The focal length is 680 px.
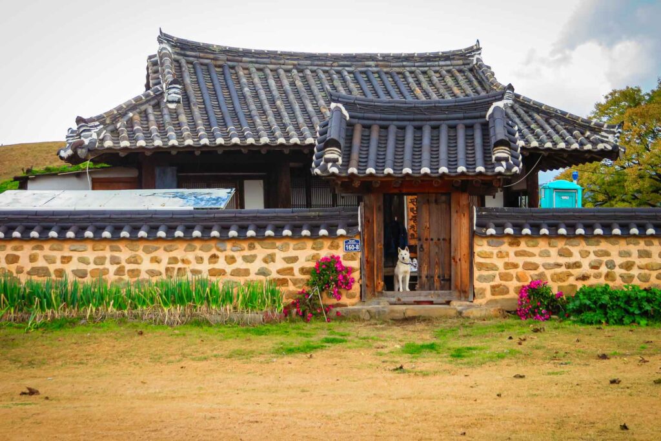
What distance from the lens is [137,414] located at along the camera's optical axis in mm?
6051

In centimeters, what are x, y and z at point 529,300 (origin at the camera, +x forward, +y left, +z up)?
(1112, -327, -131)

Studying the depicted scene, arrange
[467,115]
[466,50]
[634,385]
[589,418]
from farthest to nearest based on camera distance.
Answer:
[466,50], [467,115], [634,385], [589,418]

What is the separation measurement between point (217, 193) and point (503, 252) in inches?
207

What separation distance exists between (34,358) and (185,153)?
6.10 metres

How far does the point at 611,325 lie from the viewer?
34.1ft

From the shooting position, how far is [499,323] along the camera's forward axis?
34.8 feet

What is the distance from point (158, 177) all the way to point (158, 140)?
1.27 m

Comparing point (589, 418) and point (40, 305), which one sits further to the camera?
point (40, 305)

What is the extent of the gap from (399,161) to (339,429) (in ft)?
20.2

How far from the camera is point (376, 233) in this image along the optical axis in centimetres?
1161

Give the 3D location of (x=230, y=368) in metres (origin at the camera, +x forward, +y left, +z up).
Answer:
(8.06, 1.19, -1.76)

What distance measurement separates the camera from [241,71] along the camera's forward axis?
1630cm

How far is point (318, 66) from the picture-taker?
16.9m

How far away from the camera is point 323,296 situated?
11117 mm

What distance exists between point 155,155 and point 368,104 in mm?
4631

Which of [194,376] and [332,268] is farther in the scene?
[332,268]

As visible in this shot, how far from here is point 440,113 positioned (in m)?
12.0

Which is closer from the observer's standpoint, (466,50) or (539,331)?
(539,331)

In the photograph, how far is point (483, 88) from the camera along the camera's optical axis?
650 inches

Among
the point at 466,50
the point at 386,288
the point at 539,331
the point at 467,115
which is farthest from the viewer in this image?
the point at 466,50

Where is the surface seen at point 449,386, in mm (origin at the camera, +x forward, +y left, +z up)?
(7086, -1245, -1735)

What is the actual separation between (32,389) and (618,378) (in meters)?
6.11
